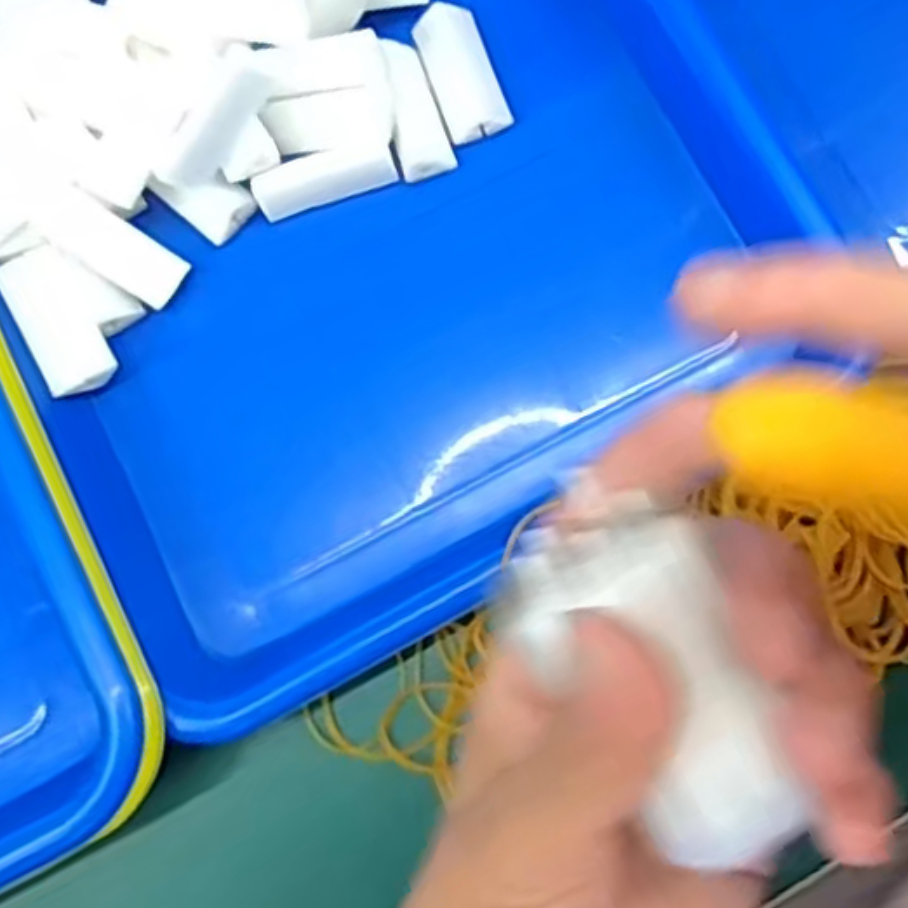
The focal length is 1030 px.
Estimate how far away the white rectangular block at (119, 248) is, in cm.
32.7
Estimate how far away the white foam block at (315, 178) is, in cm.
34.1
